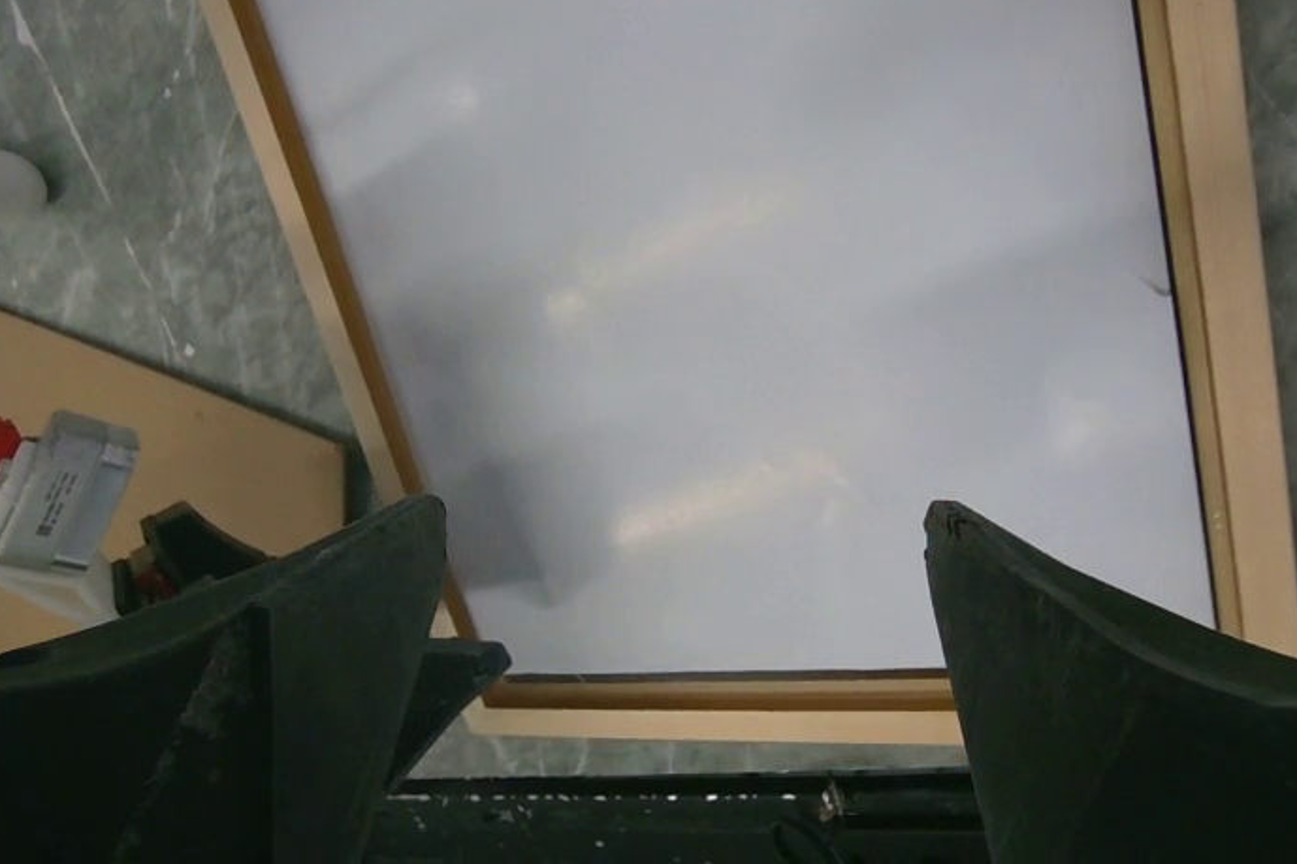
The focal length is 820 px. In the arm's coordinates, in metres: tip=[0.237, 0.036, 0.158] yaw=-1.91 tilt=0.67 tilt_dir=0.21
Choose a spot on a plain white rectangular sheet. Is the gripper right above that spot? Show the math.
Plain white rectangular sheet: at (746, 196)
Spot straight below the gripper: (863, 338)
Offset right in the image ≈ -0.043 m
Offset up in the image ≈ 0.046 m
Image right, in the arm's axes = (cos(yaw), sin(yaw)) = (cos(-1.91), sin(-1.91)) = (-0.333, -0.943)
Image up, in the arm's axes = (-sin(yaw), cos(yaw)) = (0.943, -0.333)
Move = offset right * image right + offset up * image up = -0.043 * (-0.333, -0.943) + 0.046 * (0.943, -0.333) = (0.058, 0.025) m
New position = tip + move = (0.237, 0.036) + (0.058, 0.025) = (0.295, 0.061) m
Length of the move = sqrt(0.058^2 + 0.025^2) = 0.063 m
Lined up (within 0.02 m)? 0.063 >= 0.02, so no
